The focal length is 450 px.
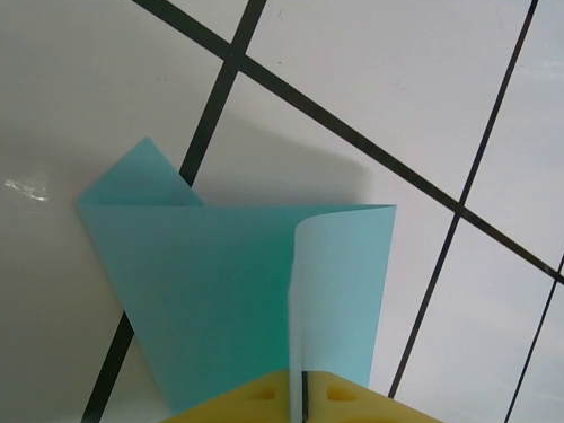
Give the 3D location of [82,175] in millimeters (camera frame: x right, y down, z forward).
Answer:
(-37, -7, 85)

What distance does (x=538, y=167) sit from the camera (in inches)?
7.30

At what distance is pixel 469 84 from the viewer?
0.15 metres

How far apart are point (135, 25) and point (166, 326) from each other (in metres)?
0.06

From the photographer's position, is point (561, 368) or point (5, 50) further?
point (561, 368)

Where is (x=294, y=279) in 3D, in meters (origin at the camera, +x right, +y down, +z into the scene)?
(0.003, 0.017, 0.114)

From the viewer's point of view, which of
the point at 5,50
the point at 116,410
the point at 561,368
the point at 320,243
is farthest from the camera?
the point at 561,368

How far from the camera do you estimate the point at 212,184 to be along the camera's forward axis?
0.10m

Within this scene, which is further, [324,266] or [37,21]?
[324,266]

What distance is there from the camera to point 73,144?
8.4 centimetres

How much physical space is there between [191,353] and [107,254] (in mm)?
30

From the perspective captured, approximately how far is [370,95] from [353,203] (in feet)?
0.10

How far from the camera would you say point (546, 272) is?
0.21m

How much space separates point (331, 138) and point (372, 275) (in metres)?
0.04

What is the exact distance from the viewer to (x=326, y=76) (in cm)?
11.4

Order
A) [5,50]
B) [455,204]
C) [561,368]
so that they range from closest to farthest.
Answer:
1. [5,50]
2. [455,204]
3. [561,368]

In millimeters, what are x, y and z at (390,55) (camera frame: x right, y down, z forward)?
(31, -44, 126)

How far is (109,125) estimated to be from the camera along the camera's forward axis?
8.7cm

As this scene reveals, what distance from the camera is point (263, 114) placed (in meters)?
0.11

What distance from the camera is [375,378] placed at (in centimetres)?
14.5

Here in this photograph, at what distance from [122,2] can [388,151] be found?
80mm

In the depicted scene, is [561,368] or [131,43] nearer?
[131,43]

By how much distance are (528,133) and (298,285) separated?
12.4cm
